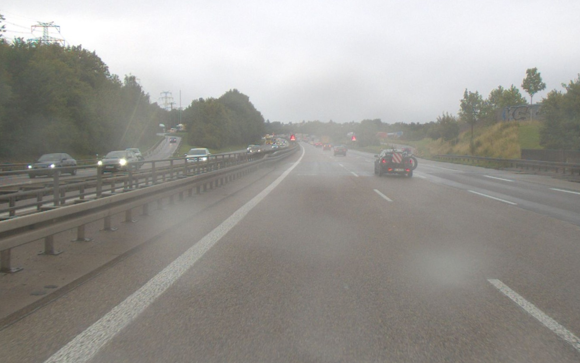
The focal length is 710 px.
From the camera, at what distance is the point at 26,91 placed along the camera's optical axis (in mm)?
68738

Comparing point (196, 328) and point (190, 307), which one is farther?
point (190, 307)

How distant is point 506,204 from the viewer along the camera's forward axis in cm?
1921

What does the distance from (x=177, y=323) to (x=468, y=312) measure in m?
2.71

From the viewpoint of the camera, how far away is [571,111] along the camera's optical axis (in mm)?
50847

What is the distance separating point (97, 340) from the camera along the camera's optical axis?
19.3 ft

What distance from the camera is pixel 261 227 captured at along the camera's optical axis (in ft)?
45.4

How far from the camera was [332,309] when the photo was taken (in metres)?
6.86

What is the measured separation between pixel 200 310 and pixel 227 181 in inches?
848

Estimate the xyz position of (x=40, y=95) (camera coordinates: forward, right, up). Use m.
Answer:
(68.56, -23.67, 7.84)

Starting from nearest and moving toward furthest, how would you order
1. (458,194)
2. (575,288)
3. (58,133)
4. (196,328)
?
(196,328)
(575,288)
(458,194)
(58,133)

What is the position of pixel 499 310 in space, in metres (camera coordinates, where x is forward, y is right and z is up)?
(6.82, 2.03, -1.19)

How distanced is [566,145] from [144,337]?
48866 mm

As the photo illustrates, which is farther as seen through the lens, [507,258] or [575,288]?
[507,258]

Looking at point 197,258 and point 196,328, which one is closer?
point 196,328

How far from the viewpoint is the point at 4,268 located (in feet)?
27.9

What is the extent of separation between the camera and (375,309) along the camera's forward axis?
680 centimetres

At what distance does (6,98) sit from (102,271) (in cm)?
5435

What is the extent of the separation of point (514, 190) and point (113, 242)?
1878 cm

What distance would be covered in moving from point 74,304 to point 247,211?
9.83 meters

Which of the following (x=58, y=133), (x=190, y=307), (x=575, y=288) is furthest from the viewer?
(x=58, y=133)

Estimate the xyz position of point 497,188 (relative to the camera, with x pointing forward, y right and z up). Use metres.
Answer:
(27.60, 8.22, -0.25)

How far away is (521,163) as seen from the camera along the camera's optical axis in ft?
173
